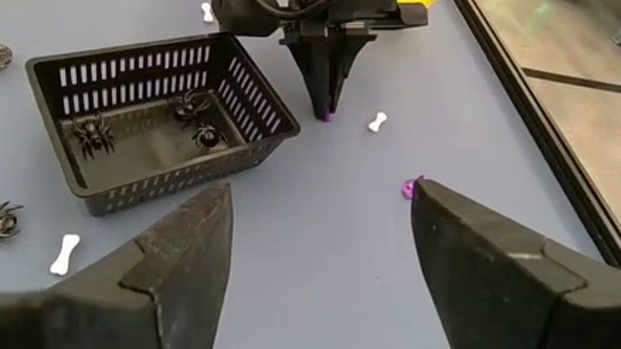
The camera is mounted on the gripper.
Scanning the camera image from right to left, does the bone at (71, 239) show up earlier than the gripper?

No.

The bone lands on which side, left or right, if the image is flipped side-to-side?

Right.

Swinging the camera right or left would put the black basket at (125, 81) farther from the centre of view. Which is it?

Right.

